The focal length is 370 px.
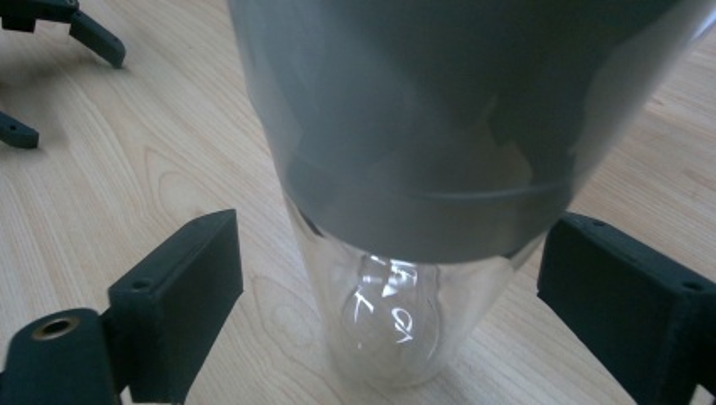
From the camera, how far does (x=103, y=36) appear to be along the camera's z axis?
0.911 feet

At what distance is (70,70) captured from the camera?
0.987 ft

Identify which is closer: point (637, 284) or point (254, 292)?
point (637, 284)

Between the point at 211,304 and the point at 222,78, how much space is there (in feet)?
0.813

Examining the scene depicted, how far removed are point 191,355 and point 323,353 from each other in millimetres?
97

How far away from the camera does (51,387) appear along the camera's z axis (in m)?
0.049

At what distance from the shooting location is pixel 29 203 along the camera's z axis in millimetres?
219

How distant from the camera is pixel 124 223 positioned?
20.7 cm

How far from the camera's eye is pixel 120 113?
0.871 feet

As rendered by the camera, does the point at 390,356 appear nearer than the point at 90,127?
Yes

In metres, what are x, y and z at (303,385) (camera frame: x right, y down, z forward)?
(-0.023, 0.077, 0.154)

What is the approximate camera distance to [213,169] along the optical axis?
0.229 m

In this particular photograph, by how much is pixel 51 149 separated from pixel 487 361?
296 mm

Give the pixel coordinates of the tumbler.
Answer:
(397, 169)

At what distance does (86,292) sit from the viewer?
183 mm

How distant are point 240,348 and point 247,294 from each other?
26 mm

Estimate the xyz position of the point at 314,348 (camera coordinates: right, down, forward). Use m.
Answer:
(-0.019, 0.065, 0.163)

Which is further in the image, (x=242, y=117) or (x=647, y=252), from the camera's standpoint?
(x=242, y=117)
